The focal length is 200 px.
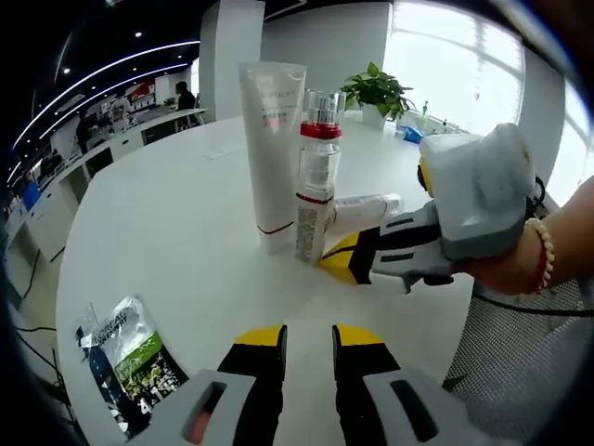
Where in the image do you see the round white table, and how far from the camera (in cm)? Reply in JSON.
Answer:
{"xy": [167, 242], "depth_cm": 21.6}

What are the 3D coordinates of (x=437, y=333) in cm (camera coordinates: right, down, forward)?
(13.5, 10.0, 14.9)

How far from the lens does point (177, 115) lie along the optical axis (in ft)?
5.58

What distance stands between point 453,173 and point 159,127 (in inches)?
124.39

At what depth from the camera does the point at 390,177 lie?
15.65 inches

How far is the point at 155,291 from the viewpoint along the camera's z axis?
16.2 centimetres

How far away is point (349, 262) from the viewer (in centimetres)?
16.2

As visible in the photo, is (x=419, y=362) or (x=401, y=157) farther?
(x=401, y=157)

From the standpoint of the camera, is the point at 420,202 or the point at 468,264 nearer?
the point at 468,264

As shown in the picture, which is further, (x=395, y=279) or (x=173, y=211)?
(x=173, y=211)

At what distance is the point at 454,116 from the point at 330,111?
233.4 centimetres

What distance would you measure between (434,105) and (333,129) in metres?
2.35

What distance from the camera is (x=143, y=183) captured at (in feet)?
1.11

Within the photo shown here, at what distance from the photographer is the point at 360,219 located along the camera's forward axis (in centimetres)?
25.5

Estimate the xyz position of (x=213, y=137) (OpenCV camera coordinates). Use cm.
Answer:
(-33.7, -35.4, 58.9)

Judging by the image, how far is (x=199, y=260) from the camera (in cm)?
20.0

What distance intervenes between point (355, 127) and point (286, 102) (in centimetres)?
82.3

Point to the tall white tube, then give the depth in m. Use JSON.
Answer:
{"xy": [270, 149], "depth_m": 0.137}

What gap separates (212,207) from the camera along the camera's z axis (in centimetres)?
27.4
